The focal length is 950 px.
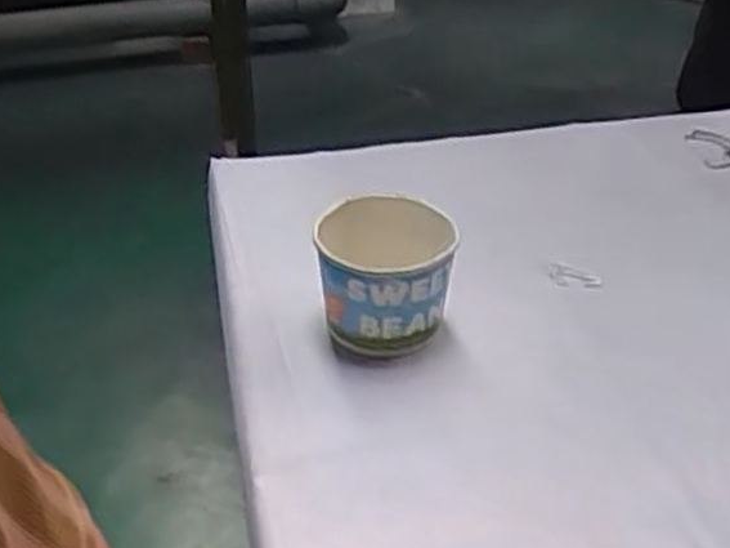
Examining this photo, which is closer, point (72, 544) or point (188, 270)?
point (72, 544)

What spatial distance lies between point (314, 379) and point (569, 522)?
193 millimetres

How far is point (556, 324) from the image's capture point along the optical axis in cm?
67.2

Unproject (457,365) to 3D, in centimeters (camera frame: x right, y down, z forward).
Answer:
(6.3, 6.2, 64.7)

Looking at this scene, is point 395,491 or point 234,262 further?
point 234,262

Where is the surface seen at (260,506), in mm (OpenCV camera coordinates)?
(-58, 129, 529)

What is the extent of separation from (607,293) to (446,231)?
0.14m

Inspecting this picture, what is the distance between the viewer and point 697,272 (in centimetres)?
70.3

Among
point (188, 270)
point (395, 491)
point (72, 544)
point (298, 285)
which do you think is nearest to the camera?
point (72, 544)

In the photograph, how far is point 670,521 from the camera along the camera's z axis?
519 millimetres

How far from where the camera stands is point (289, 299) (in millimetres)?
672

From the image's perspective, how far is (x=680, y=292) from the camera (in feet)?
2.25

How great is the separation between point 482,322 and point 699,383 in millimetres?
157

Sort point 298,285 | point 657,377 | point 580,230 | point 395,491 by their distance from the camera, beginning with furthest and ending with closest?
1. point 580,230
2. point 298,285
3. point 657,377
4. point 395,491

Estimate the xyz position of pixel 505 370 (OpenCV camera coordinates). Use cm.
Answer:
(9.4, 6.5, 64.1)

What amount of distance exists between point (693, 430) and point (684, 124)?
40.8cm

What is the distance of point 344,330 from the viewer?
2.076 ft

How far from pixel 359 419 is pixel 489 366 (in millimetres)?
101

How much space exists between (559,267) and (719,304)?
0.371 ft

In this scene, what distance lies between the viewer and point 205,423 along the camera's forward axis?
1.65m

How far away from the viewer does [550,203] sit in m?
0.81

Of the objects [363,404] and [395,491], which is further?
[363,404]

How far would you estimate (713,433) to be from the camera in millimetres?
573
